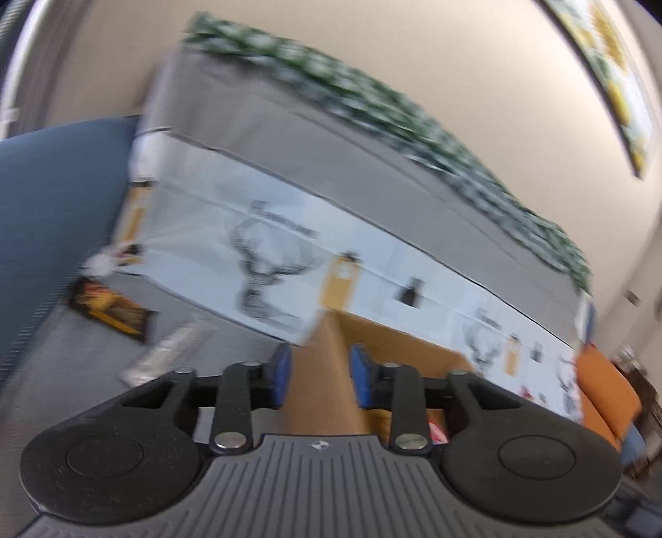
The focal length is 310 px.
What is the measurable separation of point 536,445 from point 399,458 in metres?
0.03

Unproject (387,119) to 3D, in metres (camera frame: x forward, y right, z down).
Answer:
(0.549, 0.129, -0.315)

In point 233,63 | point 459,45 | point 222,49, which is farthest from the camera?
point 459,45

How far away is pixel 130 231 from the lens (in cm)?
42.0

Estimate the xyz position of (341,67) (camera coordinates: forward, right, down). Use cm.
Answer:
(57.7, 4.2, -47.2)

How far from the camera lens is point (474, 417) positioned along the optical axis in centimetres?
6.5

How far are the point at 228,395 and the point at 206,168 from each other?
0.52m

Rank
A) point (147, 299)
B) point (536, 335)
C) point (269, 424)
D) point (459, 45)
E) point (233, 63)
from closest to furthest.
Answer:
point (269, 424)
point (147, 299)
point (233, 63)
point (459, 45)
point (536, 335)

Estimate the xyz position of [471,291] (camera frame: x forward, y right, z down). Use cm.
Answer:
(73.0, 38.4, 3.7)

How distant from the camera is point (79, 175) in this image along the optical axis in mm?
263

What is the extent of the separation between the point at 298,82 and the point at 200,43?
20.2 centimetres

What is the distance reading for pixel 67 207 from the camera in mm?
239

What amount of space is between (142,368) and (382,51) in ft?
2.74

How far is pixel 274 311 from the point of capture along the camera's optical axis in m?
0.54

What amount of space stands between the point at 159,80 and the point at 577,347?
1707 mm

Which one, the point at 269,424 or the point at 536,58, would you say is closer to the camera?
the point at 269,424

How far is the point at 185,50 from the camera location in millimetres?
395

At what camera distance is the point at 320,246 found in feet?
1.98

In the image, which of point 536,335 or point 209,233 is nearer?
point 209,233

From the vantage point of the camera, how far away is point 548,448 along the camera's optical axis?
47 mm

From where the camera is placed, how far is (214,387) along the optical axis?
89mm

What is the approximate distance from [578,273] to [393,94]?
0.98 metres
